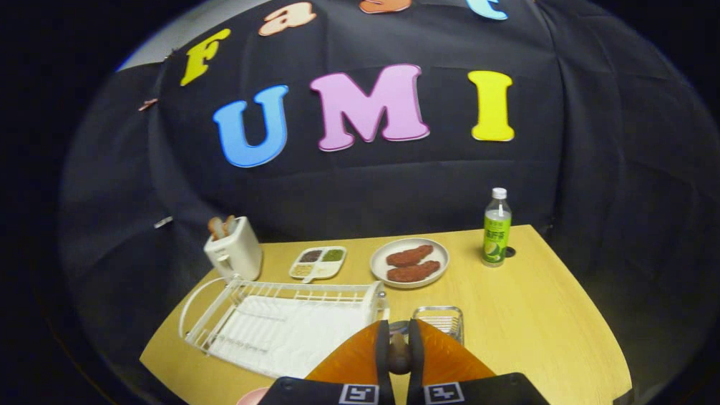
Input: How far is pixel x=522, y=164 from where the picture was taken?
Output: Somewhere near 26.0 inches.
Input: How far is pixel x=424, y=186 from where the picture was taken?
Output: Somewhere near 28.9 inches.
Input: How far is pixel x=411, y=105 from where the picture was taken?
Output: Somewhere near 25.7 inches.
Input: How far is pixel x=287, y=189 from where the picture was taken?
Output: Somewhere near 31.5 inches.
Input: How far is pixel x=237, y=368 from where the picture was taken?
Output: Somewhere near 11.4 inches.
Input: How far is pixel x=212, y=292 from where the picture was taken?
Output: Somewhere near 21.8 inches.
